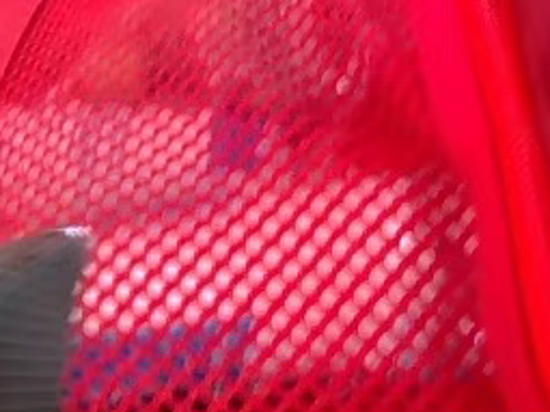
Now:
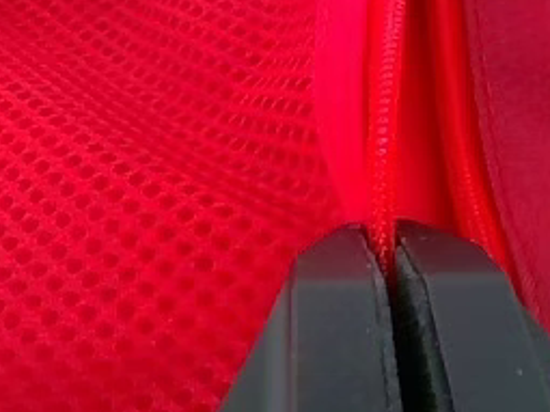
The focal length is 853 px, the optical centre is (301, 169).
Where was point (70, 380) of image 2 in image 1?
out of view
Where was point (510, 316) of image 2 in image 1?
on the gripper
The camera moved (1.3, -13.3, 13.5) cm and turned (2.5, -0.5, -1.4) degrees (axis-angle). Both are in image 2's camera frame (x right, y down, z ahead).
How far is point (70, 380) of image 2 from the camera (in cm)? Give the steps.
Match in image 1: out of view, so can't triangulate
Depth by eye ≈ 11.8 cm
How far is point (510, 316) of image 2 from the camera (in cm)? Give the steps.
Match in image 1: it moves with the camera, so can't triangulate
Depth by eye ≈ 7.1 cm
